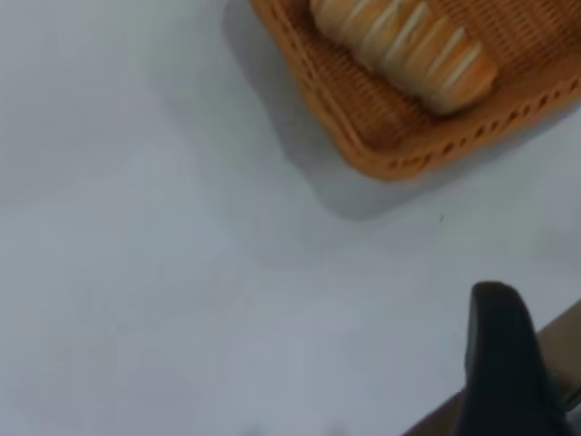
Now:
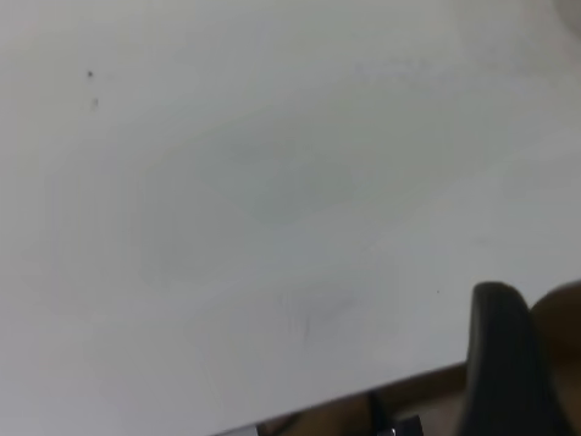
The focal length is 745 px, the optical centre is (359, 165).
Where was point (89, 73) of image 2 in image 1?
out of view
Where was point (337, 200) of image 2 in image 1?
out of view
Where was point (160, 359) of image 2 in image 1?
out of view
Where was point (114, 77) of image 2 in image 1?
out of view
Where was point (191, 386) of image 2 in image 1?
out of view
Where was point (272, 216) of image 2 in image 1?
out of view
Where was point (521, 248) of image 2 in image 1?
out of view
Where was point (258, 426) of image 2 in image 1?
out of view
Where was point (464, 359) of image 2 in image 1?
on the gripper
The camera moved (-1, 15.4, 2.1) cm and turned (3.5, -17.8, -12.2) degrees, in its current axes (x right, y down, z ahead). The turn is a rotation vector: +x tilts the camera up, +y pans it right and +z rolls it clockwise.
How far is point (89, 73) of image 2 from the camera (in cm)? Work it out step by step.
In image 1: out of view, so can't triangulate
Estimated depth ≈ 44.0 cm
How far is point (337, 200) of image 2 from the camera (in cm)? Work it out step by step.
In image 1: out of view, so can't triangulate
Estimated depth ≈ 40.2 cm
